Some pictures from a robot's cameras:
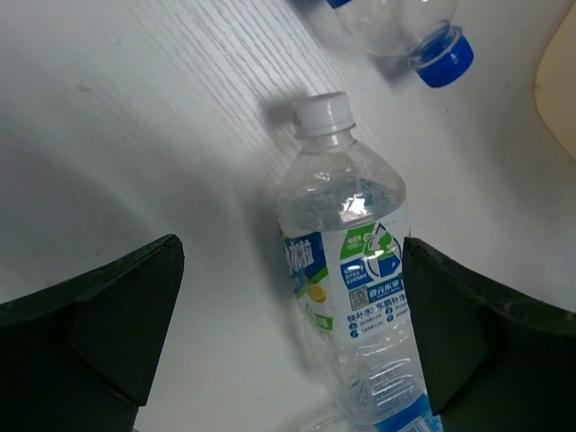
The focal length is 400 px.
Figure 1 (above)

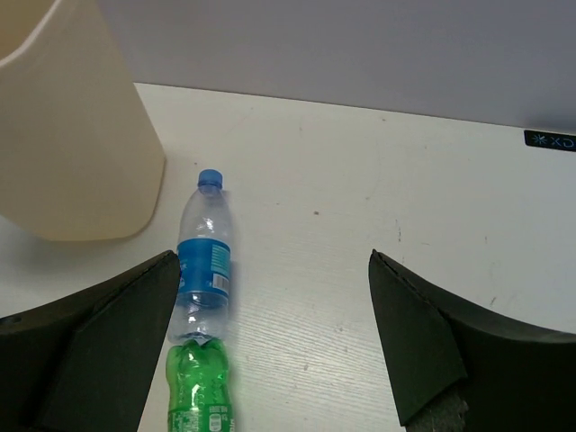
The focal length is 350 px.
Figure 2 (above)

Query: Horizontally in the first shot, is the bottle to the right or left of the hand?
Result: right
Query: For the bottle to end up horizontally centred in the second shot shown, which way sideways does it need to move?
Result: right
